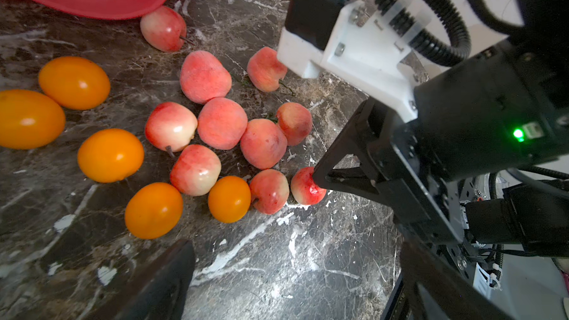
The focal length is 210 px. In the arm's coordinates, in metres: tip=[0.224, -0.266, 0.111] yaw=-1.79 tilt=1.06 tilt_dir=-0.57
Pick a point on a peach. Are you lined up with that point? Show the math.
Peach: at (221, 119)
Where the gripper would land, going straight down: (228, 250)
Error right in the picture: about -0.031 m
Error up in the picture: about 0.086 m
Picture right, in the arm's axes = (cos(yaw), sin(yaw)) = (cos(-1.79), sin(-1.79)) = (-0.217, -0.976)
Picture up, in the arm's axes = (-sin(yaw), cos(yaw)) = (0.976, -0.217)
Move = error right * picture right + error up * picture up = -0.031 * (-0.217, -0.976) + 0.086 * (0.976, -0.217) = (0.091, 0.012) m
Target = tip + move = (0.224, -0.266) + (0.091, 0.012) = (0.315, -0.254) m
Distance to move = sqrt(0.091^2 + 0.012^2) = 0.092 m
Lined up (within 0.02 m)? 0.092 >= 0.02, so no
